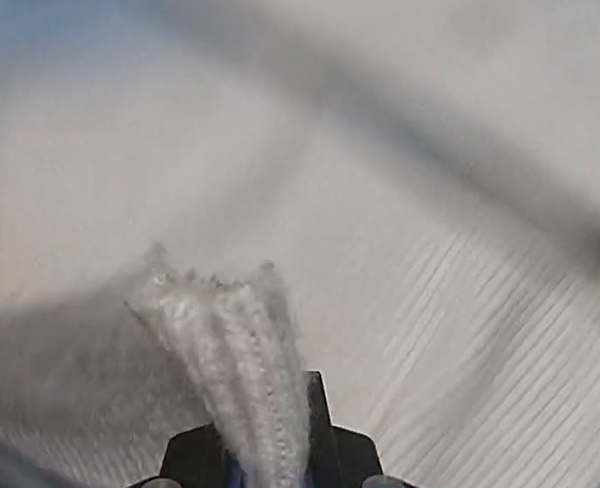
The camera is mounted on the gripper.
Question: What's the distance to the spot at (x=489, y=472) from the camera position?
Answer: 19 cm

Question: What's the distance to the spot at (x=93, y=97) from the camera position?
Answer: 27 cm

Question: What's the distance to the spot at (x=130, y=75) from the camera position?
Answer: 27 cm

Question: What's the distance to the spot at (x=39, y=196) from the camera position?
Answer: 24 cm

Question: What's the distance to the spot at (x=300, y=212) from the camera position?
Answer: 24 cm

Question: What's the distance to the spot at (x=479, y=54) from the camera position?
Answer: 29 cm

